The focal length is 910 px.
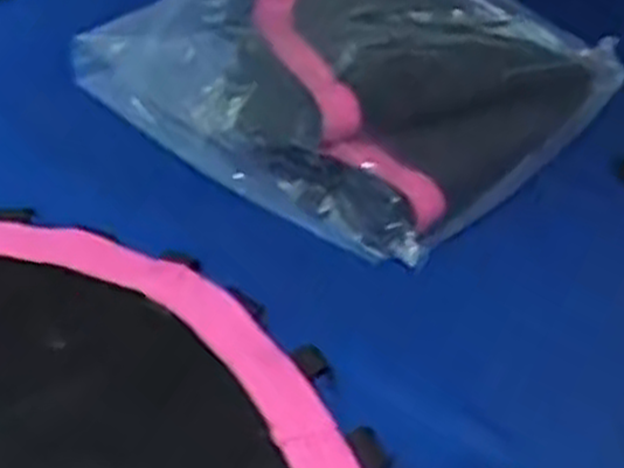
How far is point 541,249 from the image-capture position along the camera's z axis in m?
0.811

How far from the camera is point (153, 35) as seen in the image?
0.832 m

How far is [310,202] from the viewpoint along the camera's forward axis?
29.75 inches

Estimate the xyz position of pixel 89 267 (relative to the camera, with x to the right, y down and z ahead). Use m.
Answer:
(-0.171, 0.026, 0.700)

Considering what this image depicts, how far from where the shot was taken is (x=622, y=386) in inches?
33.12

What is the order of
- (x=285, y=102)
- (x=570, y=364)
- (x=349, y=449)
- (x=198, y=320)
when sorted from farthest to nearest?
(x=570, y=364) > (x=285, y=102) > (x=198, y=320) > (x=349, y=449)

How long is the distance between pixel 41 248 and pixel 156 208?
15.1 cm

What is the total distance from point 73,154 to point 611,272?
51.0cm

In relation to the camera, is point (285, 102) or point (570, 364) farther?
point (570, 364)

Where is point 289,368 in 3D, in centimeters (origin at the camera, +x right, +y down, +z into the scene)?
(-1.5, 9.0, 61.4)

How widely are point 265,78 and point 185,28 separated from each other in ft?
0.331

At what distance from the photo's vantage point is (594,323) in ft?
2.724

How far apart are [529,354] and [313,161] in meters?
0.281

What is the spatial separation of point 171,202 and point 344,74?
0.235m

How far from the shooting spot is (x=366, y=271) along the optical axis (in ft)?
2.477

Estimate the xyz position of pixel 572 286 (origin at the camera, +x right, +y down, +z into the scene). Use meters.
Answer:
(0.232, 0.047, 0.812)

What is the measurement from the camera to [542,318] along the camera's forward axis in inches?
32.25

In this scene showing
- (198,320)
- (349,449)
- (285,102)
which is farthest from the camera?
(285,102)

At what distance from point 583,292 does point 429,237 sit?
18.6cm

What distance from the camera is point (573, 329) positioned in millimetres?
831

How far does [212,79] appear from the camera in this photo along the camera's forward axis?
80.4 centimetres

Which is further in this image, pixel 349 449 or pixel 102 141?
pixel 102 141

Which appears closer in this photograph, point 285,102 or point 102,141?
point 285,102
